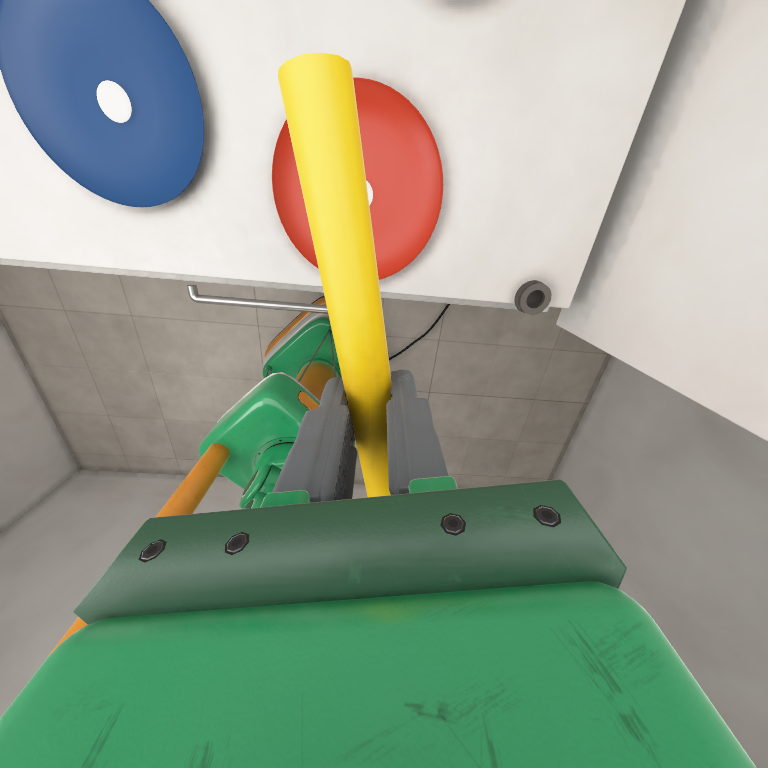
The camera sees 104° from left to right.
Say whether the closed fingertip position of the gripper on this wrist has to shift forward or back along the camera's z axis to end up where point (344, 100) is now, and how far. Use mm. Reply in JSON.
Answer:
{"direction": "back", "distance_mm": 68}

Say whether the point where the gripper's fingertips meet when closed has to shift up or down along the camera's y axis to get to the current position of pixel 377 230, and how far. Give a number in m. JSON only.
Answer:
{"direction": "up", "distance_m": 0.331}

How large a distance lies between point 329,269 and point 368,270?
1.4cm

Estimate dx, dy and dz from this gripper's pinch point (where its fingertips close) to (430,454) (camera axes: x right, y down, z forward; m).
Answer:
(0.020, 0.014, -0.064)

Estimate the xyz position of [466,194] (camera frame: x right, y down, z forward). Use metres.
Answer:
(0.167, -0.384, 0.600)

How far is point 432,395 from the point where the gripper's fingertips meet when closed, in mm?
1529

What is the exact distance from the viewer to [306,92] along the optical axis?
82 mm

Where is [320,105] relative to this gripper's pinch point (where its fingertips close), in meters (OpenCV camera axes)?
(-0.012, -0.085, -0.070)

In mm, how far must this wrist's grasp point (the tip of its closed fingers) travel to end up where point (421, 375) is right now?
1459

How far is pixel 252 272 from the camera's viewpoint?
66.4 centimetres

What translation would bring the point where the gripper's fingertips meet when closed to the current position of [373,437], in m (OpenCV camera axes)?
(0.001, 0.018, -0.015)

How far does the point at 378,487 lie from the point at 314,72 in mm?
157

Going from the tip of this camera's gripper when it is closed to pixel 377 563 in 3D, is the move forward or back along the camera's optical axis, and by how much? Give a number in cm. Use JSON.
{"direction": "back", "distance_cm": 10.1}

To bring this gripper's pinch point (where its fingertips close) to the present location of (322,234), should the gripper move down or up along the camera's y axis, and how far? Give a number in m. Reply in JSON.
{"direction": "up", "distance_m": 0.057}

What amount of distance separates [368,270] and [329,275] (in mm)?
14

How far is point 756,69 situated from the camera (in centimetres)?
42.8

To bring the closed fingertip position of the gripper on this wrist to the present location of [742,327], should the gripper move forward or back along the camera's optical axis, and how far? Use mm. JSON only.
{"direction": "forward", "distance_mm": 269}

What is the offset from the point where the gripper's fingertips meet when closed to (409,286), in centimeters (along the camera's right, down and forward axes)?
(6.5, -23.2, 53.0)

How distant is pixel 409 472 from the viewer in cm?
8.3

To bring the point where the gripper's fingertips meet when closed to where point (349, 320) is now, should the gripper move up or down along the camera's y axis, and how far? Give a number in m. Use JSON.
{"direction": "up", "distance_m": 0.031}
